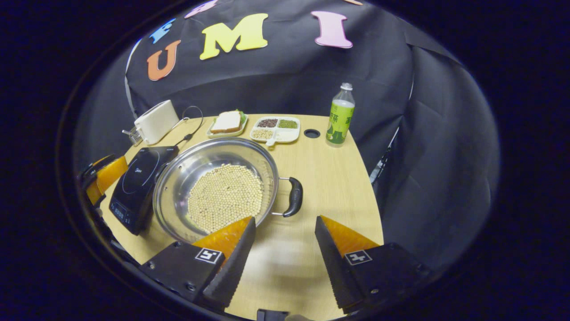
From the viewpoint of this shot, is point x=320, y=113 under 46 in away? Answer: yep
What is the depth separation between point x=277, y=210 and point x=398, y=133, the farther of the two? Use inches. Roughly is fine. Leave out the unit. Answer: 13
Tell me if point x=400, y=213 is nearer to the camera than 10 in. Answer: nope
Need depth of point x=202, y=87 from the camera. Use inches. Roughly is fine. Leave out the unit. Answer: 21
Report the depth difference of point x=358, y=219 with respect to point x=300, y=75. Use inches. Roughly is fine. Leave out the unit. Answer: -11
